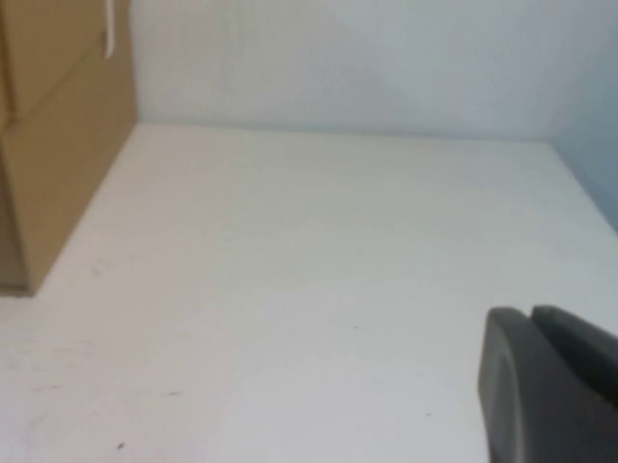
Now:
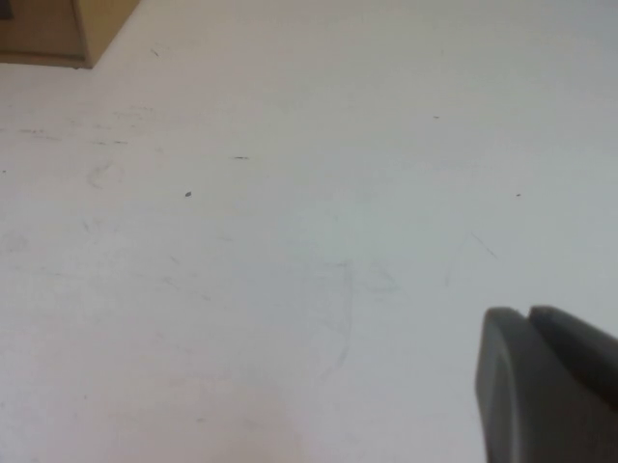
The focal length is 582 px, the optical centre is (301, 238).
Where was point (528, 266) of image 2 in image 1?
out of view
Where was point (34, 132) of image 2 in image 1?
out of view
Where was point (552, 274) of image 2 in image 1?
out of view
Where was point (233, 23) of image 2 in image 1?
[172, 233]
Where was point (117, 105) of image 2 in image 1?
[56, 339]
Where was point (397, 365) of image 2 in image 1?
out of view
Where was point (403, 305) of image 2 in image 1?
out of view
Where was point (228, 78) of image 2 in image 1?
[165, 299]
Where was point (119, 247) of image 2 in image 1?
out of view
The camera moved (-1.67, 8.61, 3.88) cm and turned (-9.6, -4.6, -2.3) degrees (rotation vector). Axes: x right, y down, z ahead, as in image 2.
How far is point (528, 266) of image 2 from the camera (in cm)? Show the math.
In image 1: out of view, so can't triangulate
Depth ≈ 30.6 cm
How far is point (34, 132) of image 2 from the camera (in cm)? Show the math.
In image 1: out of view, so can't triangulate
Depth ≈ 38.0 cm
